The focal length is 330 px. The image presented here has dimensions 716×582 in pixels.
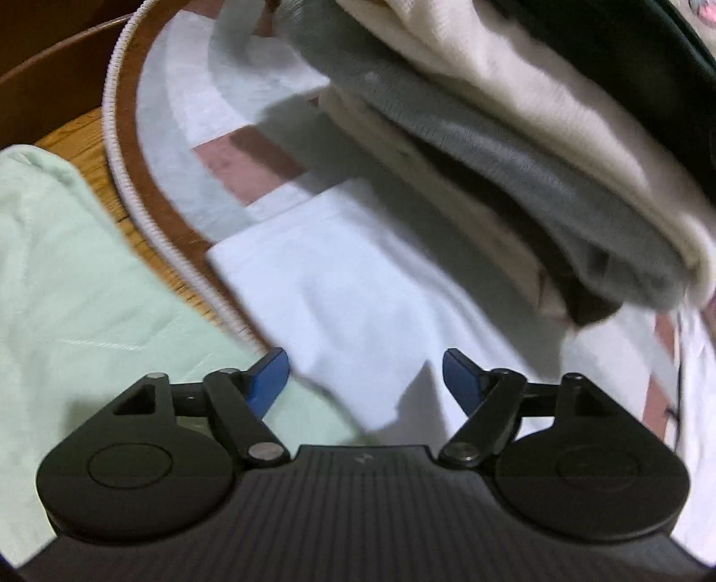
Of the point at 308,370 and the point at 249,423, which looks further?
the point at 308,370

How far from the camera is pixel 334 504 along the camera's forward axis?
0.151 feet

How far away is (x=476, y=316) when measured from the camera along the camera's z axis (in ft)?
0.603

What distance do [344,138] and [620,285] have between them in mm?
207

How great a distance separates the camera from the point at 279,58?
0.829 ft

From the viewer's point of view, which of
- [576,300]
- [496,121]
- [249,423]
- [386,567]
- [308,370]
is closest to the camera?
[386,567]

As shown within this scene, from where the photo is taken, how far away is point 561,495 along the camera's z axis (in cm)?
4.1

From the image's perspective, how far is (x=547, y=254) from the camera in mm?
175

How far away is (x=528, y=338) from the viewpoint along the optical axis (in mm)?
187

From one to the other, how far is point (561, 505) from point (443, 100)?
146mm

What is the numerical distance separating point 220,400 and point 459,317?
0.136 metres

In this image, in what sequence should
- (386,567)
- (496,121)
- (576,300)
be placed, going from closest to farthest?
1. (386,567)
2. (496,121)
3. (576,300)

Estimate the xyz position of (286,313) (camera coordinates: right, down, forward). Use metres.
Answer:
(-0.034, 0.015, 0.151)

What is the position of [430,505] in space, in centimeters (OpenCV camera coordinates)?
(1.1, 3.7, 4.5)

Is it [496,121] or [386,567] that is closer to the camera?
[386,567]

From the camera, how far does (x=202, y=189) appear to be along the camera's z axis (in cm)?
17.4

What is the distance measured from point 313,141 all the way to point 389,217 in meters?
0.081

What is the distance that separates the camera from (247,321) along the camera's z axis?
0.144 meters

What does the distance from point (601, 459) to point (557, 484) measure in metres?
0.014

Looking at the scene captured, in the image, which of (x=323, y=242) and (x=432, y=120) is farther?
(x=323, y=242)

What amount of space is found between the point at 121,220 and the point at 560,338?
0.914 ft

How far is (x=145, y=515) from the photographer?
0.036m

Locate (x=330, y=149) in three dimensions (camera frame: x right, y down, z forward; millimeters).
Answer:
(-21, -93, 221)
